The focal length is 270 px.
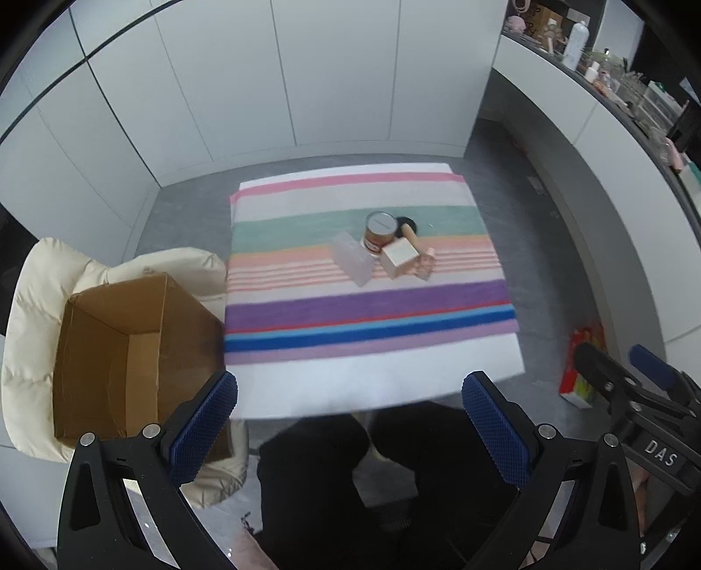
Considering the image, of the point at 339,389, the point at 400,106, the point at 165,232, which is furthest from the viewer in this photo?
the point at 165,232

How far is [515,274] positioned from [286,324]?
100.7cm

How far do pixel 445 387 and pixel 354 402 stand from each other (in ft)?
0.514

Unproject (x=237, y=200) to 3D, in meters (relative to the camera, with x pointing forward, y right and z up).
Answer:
(0.581, -0.267, 0.234)

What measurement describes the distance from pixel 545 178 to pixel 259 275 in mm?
1713

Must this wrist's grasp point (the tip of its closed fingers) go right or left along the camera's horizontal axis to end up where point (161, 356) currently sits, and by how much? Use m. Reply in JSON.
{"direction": "left", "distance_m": 0.234}

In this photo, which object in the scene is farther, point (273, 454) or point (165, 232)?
point (165, 232)

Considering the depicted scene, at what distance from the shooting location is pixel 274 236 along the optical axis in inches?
21.13

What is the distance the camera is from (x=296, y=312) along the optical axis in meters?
0.474

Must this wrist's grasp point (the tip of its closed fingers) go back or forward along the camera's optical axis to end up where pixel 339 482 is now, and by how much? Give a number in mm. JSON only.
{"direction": "forward", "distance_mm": 183}

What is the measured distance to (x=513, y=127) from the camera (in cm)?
138.2

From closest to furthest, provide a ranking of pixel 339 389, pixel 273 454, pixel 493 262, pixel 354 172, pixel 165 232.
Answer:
1. pixel 273 454
2. pixel 339 389
3. pixel 493 262
4. pixel 354 172
5. pixel 165 232

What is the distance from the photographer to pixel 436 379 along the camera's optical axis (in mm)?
426

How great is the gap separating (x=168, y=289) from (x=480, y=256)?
22.33 inches

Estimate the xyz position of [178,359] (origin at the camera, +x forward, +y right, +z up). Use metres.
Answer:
(0.313, -0.235, -0.086)

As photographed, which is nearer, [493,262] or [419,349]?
[419,349]

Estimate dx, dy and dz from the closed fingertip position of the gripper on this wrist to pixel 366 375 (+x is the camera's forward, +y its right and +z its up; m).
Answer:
(0.302, 0.030, -0.094)

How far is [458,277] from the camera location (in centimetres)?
49.7

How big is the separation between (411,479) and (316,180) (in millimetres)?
940

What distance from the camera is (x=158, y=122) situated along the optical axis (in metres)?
0.868

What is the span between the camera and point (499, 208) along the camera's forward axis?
3.755ft

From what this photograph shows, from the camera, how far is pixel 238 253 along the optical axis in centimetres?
51.9

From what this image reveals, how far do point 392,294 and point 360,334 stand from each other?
0.094m

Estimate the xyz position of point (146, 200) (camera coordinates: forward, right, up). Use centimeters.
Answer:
(114.7, -115.8, 55.3)

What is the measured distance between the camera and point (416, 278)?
0.497 metres

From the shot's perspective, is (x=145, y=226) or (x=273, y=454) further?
(x=145, y=226)

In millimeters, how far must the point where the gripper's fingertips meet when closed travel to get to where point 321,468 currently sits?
284
